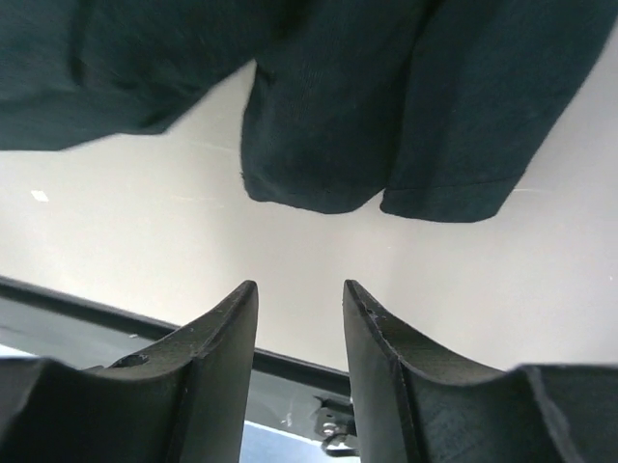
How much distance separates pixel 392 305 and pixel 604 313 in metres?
0.106

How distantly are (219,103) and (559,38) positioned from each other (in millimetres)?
121

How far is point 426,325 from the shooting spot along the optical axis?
23.1 cm

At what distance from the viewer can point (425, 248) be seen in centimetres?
18.9

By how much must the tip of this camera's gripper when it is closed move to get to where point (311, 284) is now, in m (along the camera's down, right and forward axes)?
(0.010, 0.005, 0.082)

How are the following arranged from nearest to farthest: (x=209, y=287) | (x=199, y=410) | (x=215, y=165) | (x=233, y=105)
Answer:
(x=199, y=410) < (x=233, y=105) < (x=215, y=165) < (x=209, y=287)

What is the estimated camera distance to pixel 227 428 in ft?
0.291

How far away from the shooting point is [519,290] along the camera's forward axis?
193mm

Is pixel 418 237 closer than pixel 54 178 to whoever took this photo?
Yes

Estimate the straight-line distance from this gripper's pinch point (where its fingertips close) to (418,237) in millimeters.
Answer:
70

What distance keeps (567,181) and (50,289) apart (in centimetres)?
37.9

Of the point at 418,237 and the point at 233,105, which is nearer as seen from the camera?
the point at 233,105

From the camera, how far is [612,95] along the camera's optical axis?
0.123 m

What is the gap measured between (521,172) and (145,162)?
17.2 centimetres

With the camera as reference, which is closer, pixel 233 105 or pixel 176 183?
pixel 233 105

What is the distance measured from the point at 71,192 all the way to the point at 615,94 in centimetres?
26.4

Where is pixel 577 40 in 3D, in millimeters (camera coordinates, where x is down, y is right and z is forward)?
(-55, 76, 106)

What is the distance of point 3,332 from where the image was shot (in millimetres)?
410

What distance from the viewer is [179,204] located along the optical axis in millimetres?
210

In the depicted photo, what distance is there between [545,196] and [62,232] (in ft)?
0.942

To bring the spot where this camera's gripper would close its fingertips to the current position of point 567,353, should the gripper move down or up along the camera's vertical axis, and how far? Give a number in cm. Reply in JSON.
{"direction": "down", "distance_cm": 4.9}

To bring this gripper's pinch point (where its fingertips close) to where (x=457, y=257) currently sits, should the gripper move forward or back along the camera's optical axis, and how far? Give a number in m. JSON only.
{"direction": "forward", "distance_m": 0.039}

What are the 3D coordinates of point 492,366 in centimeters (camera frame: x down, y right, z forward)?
(8.5, 11.9, 24.3)

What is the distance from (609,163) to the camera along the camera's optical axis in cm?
13.8

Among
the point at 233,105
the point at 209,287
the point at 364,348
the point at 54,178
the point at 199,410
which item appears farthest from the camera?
the point at 209,287

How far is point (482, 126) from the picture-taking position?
121 millimetres

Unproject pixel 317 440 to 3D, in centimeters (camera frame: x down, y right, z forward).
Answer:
(21.4, 0.9, 39.1)
